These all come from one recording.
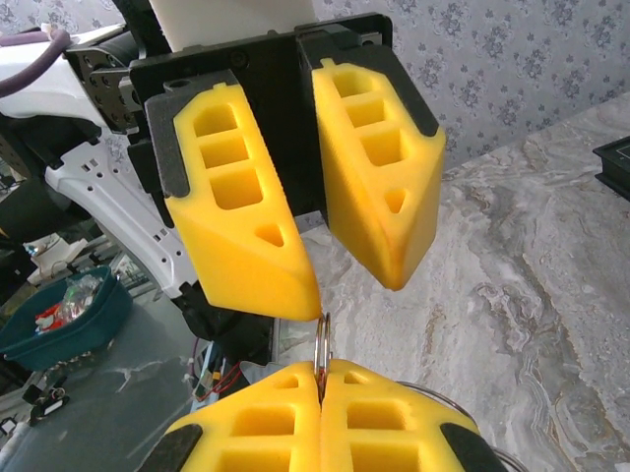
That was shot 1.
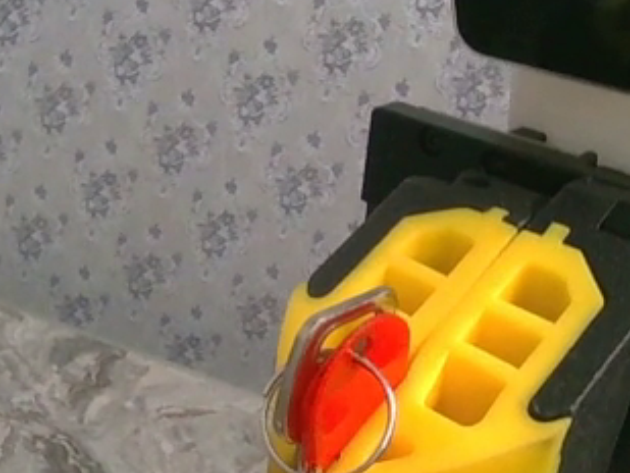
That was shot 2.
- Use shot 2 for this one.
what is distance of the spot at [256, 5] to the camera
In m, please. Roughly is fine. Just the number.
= 0.67
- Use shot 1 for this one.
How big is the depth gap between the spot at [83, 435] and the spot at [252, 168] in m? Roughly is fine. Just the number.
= 0.48
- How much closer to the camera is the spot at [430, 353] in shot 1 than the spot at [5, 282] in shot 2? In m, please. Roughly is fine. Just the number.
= 0.37
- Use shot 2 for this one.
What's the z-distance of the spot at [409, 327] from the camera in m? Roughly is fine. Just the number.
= 0.12
